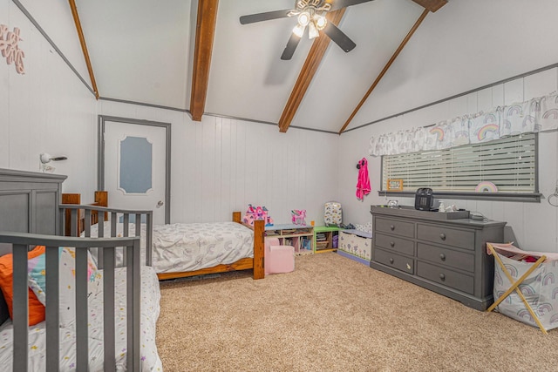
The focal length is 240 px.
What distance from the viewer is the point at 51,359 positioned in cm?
80

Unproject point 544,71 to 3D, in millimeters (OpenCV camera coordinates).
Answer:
(2448, -1053, 2229)

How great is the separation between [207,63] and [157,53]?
62 cm

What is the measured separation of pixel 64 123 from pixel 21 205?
1254mm

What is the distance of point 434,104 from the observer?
3152mm

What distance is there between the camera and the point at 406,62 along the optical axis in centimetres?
335

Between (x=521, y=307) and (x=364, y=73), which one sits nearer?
(x=521, y=307)

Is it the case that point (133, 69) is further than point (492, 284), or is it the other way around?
point (133, 69)

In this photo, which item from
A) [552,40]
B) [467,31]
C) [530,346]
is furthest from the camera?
[467,31]

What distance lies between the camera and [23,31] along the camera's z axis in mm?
1614

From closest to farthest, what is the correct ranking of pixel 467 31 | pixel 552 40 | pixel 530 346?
pixel 530 346 → pixel 552 40 → pixel 467 31

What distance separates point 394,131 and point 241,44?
251cm

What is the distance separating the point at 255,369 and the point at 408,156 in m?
3.26

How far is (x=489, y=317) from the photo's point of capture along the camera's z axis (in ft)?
6.97

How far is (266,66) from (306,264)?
2.85 m

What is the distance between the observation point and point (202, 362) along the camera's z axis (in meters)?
1.53

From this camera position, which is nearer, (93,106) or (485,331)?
(485,331)

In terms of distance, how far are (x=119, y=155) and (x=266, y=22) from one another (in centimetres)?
255

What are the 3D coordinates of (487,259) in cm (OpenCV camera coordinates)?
(198, 69, 229)

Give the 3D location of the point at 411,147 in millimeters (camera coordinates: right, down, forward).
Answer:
(1866, -542, 3414)

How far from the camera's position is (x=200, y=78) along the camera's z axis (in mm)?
3020

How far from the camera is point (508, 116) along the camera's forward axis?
243 centimetres

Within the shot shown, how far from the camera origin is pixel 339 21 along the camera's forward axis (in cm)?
290
